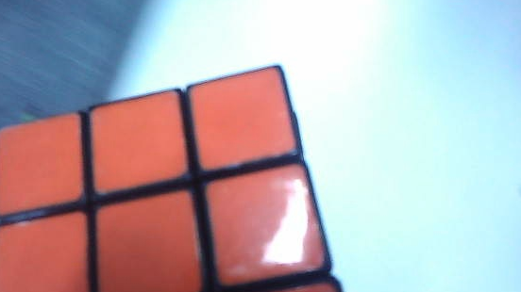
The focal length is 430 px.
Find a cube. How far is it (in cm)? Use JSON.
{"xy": [147, 236], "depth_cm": 7.7}
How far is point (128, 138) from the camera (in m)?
0.08
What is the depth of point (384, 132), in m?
0.31
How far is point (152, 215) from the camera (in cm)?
7.8
